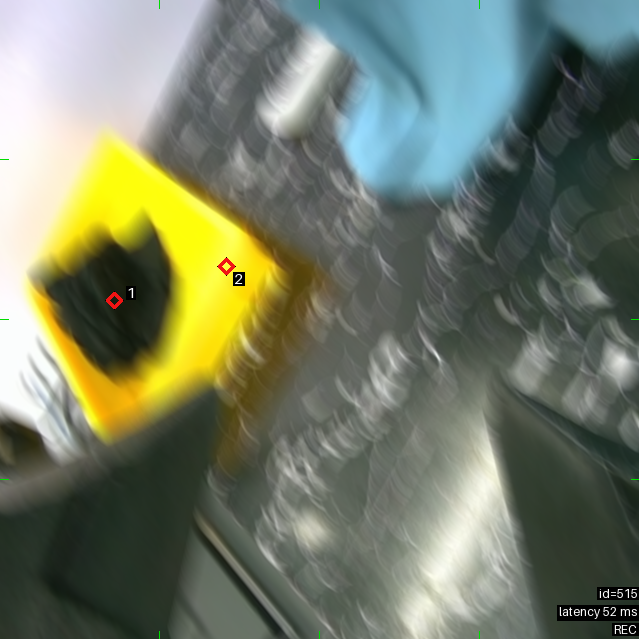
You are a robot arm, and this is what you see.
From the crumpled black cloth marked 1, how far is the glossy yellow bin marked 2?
20.4 centimetres

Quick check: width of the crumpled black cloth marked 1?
14.8 centimetres

